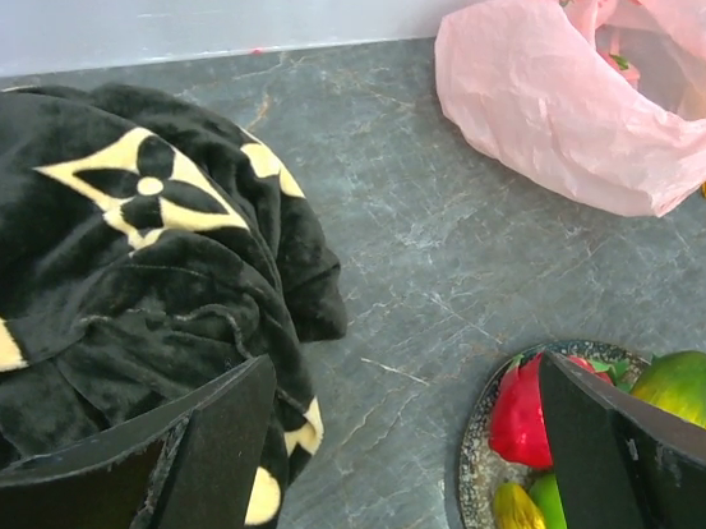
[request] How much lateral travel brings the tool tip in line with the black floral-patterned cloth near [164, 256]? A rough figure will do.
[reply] left by 0.18 metres
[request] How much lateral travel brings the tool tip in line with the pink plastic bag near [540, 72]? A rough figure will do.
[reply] right by 0.12 metres
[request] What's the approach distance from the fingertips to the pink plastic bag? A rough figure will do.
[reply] approximately 0.37 metres
